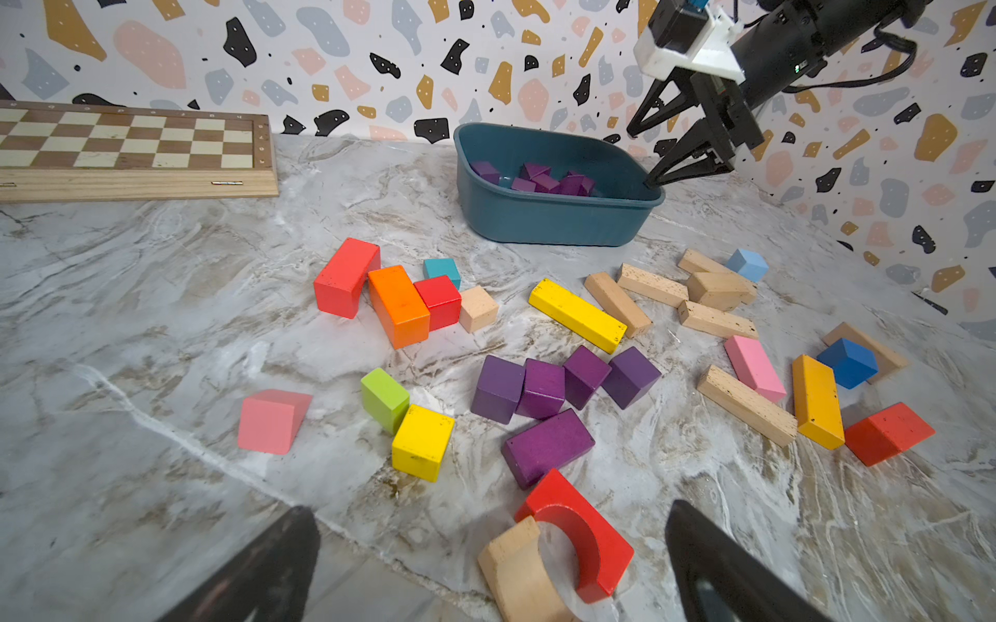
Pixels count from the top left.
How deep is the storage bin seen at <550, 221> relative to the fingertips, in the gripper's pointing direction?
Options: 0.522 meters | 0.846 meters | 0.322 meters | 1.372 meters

0.322 meters

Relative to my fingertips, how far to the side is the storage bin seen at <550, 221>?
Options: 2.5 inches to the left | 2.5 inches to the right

2.5 inches to the right

